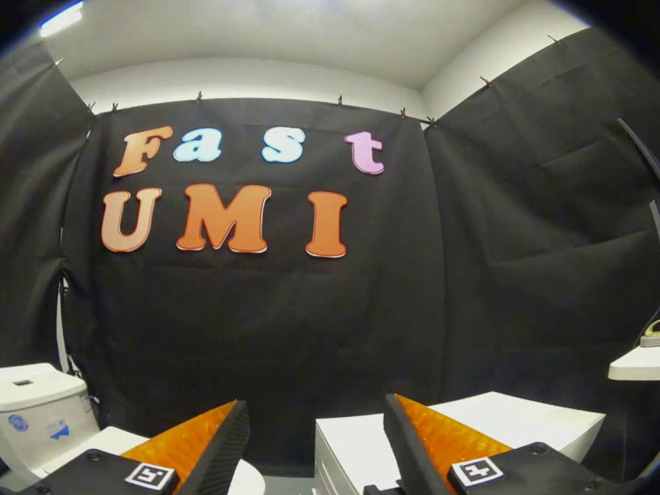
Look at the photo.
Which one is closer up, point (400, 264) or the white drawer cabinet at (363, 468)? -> The white drawer cabinet at (363, 468), it seems.
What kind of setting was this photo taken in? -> It was taken indoors, in an area enclosed by black cloth hung along the walls.
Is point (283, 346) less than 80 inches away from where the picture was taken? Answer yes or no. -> yes
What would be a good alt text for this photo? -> A wide-angle view past two gripper fingers toward a dark curtained wall decorated with large colourful letters.
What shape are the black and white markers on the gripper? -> The markers are square.
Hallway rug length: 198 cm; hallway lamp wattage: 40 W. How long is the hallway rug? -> The hallway rug is 198 cm long.
